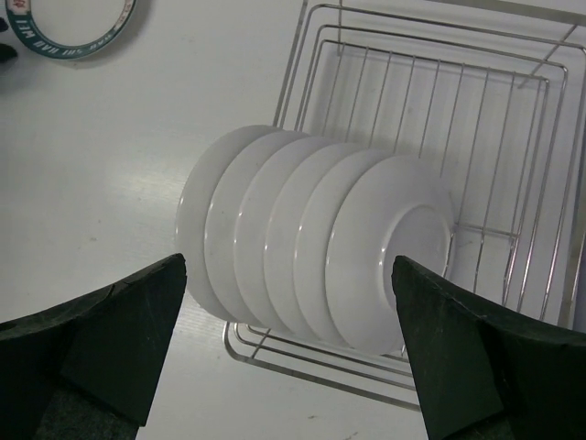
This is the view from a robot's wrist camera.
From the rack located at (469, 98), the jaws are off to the left as seen in the photo.
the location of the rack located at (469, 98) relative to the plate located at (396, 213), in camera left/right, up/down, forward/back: 12.8 cm to the right, 14.5 cm up and 13.3 cm forward
